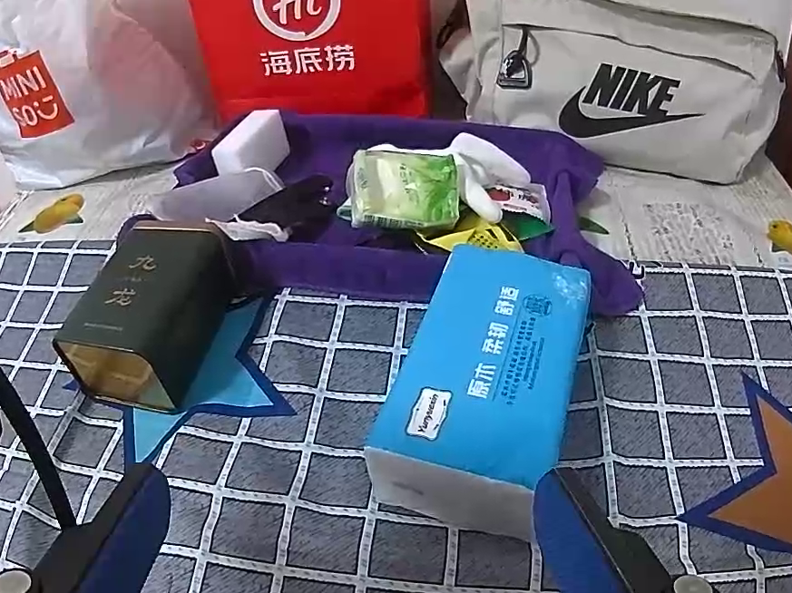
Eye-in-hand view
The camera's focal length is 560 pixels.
- If the photo were rotated a quarter turn clockwise, would the dark green tin located at (x=151, y=325) end up nearer the bottom or top?
A: top
B: bottom
- A
- Suppose someone exchanges the positions of the grey Nike pouch and the green tissue packet located at (x=403, y=187); where would the green tissue packet located at (x=403, y=187) sit relative to the grey Nike pouch in the photo, left or right?
A: right
B: left
- A
- Stretching a string straight from the camera to each, which of the blue tissue pack or the grey Nike pouch needs more string?
A: the blue tissue pack
B: the grey Nike pouch
- B
- Of the two sideways gaps around the white block located at (x=256, y=140), is the gap to the left border the larger one?
A: yes
B: no
- B
- If the image were flipped left-to-right, on which side of the blue tissue pack would the white block located at (x=256, y=140) be, left or right?
A: left
B: right
- B
- Which of the grey Nike pouch or the blue tissue pack could the wrist camera touch with a shorter straight move?
A: the grey Nike pouch
B: the blue tissue pack
- B
